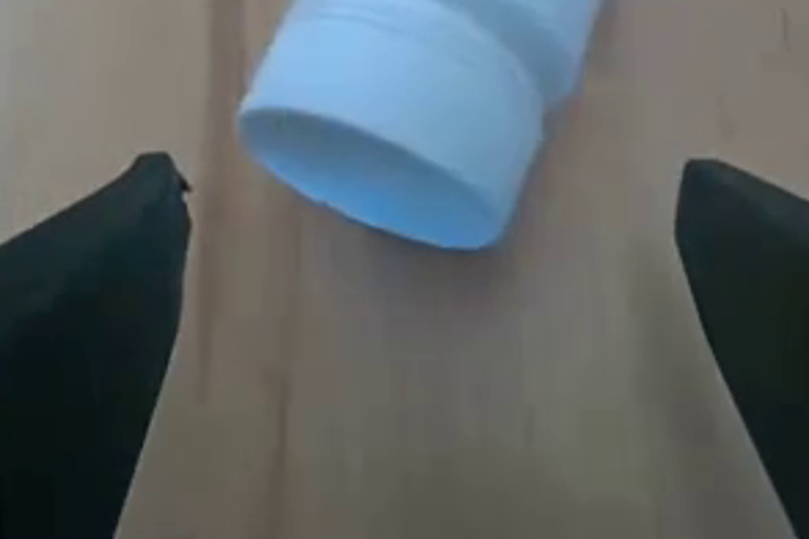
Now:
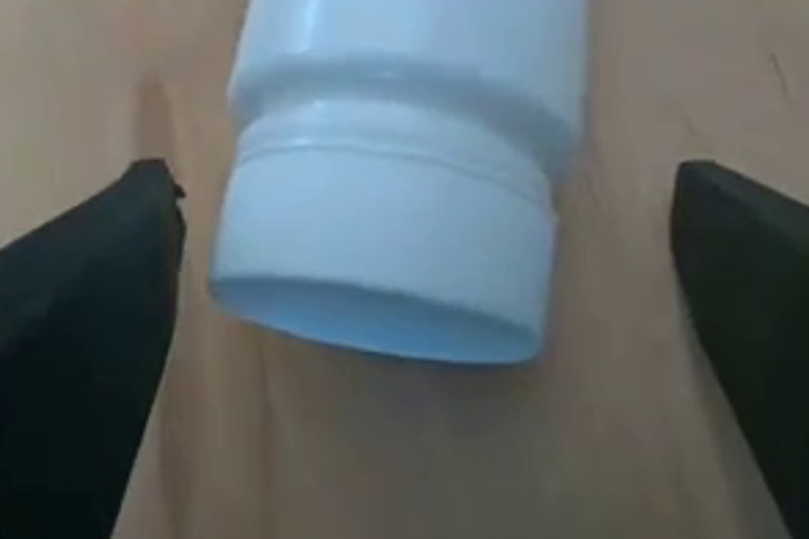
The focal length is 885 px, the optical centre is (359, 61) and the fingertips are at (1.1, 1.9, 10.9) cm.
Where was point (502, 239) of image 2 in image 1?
[489, 124]
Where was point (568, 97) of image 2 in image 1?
[575, 25]
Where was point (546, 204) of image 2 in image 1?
[536, 120]
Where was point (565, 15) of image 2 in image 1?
out of view
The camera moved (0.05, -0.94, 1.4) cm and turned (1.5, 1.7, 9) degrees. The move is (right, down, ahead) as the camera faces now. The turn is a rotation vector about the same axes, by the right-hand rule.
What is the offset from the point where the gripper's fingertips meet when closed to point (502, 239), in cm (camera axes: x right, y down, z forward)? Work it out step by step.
In image 1: (489, 124)
Lens distortion: small
Without the rotation = (489, 124) rotated by (-1.5, -1.7, -9) degrees = (473, 128)
Parallax in y = 128 − 239 = -111 px
Pixels from centre = 128 − 61 = 67 px
Depth = (focal length × move down − pixels from centre × move ahead) ÷ parallax = (885 × (-0.94) − 67 × 1.4) ÷ (-111) = (-831.9 − 93.8) ÷ (-111) = -925.7 ÷ (-111) = 8.3 cm
Right of the camera = (x − centre x) × depth ÷ focal length = (502 − 359) × 8.3 ÷ 885 = 1.3 cm
Down from the camera = (y − centre y) × depth ÷ focal length = (239 − 61) × 8.3 ÷ 885 = 1.7 cm
Offset = (right, down, depth) − fingertips = (1.3, 1.7, 8.3) − (1.1, 1.9, 10.9) = (0.2, -0.2, -2.6) cm
Between the fingers? maybe
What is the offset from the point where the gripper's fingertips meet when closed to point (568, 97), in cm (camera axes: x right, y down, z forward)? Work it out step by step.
In image 1: (575, 25)
Lens distortion: small
Without the rotation = (575, 25) rotated by (-1.5, -1.7, -9) degrees = (541, 17)
Parallax in y = 17 − 97 = -80 px
Pixels from centre = 17 − 61 = -44 px
Depth = (focal length × move down − pixels from centre × move ahead) ÷ parallax = (885 × (-0.94) − (-44) × 1.4) ÷ (-80) = (-831.9 − (-61.6)) ÷ (-80) = -770.3 ÷ (-80) = 9.6 cm
Right of the camera = (x − centre x) × depth ÷ focal length = (568 − 359) × 9.6 ÷ 885 = 2.3 cm
Down from the camera = (y − centre y) × depth ÷ focal length = (97 − 61) × 9.6 ÷ 885 = 0.4 cm
Offset = (right, down, depth) − fingertips = (2.3, 0.4, 9.6) − (1.1, 1.9, 10.9) = (1.2, -1.5, -1.3) cm
Between the fingers? no
